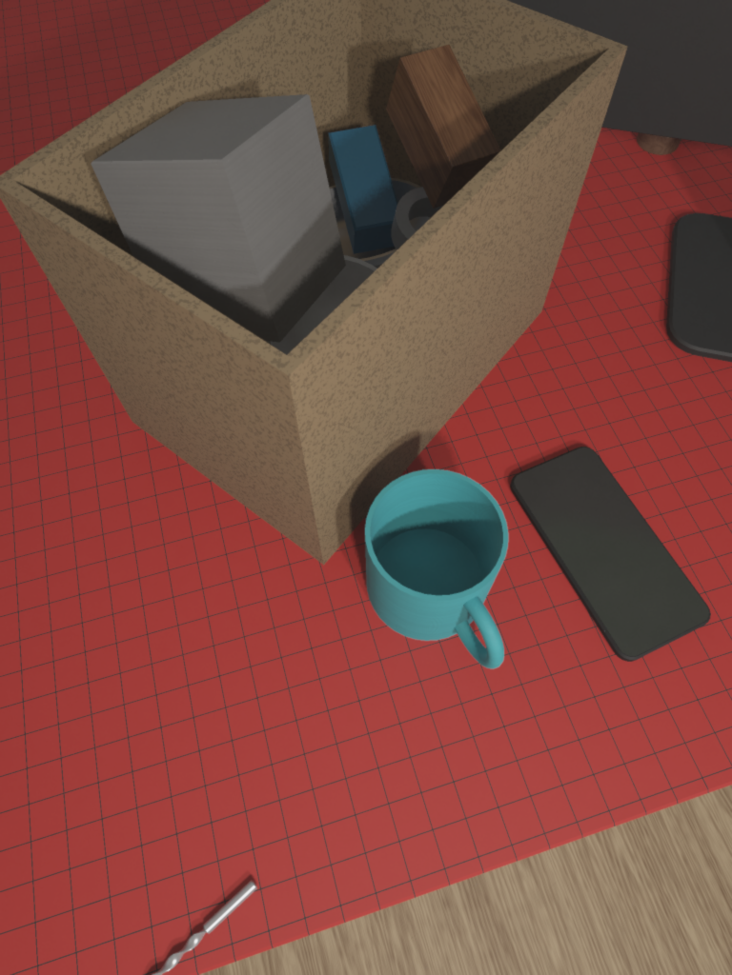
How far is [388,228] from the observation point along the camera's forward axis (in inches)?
18.17

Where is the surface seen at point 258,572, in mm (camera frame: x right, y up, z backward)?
(-76, -61, -465)

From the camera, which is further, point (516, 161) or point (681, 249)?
point (681, 249)

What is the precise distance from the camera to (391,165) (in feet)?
1.81

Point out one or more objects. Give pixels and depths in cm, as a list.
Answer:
- block (363, 187): 46.1 cm

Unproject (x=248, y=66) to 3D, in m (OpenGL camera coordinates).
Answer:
(-0.074, 0.266, -0.412)

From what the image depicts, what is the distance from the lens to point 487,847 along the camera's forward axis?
38.4 centimetres

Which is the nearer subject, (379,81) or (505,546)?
(505,546)

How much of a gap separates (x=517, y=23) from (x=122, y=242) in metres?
0.28

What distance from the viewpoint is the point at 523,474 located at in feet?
1.61

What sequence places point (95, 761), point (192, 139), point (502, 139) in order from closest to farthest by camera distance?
point (192, 139) → point (95, 761) → point (502, 139)

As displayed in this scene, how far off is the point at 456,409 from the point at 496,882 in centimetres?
83.2

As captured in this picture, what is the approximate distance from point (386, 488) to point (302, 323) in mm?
145

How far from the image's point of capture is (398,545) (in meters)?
0.47

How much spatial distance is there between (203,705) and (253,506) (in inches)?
5.48

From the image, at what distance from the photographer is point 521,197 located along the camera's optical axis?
1.240 feet

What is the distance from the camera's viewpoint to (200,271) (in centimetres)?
35.5

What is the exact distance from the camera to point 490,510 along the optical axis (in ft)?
1.31
